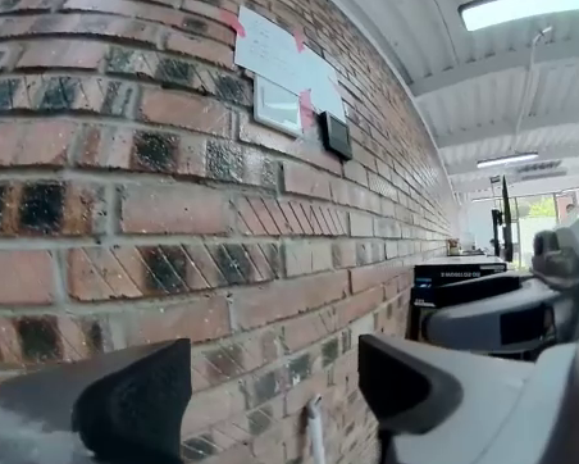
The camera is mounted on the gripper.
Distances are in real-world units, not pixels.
The point at column 381, row 317 and the point at column 342, row 130 sit about 0.474 m from each other.
Seen from the camera, the point at column 415, row 133 lies at a depth of 1.177 m.
Along the camera's viewing axis, the point at column 381, row 317 is 0.476 m out.
The actual distance between the point at column 415, row 133 and the point at column 356, row 124 is close to 1.070 m.
The point at column 146, row 314 appears at a camera distance of 0.145 m.
